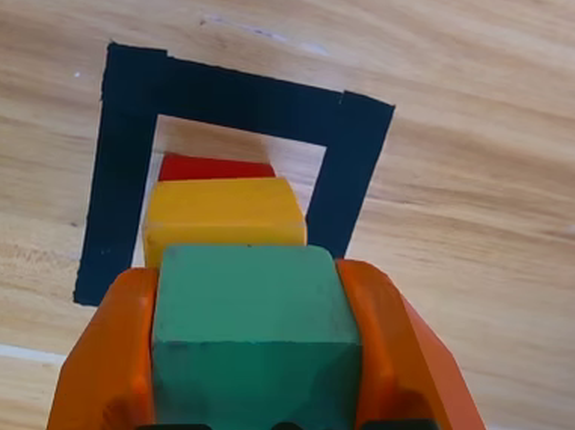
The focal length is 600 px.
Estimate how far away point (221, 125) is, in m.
0.213
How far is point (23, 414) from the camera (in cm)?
26.6
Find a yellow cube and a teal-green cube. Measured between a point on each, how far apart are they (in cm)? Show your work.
Yellow cube: pixel (219, 210), depth ≈ 15.2 cm
Teal-green cube: pixel (257, 346), depth ≈ 11.2 cm
Difference across the image ≈ 2.9 cm
Depth difference = 15.2 − 11.2 = 4.0 cm
Straight-line distance = √(difference across the image² + depth difference²) = √(2.9² + 4.0²) = 4.9 cm
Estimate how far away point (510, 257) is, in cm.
23.7
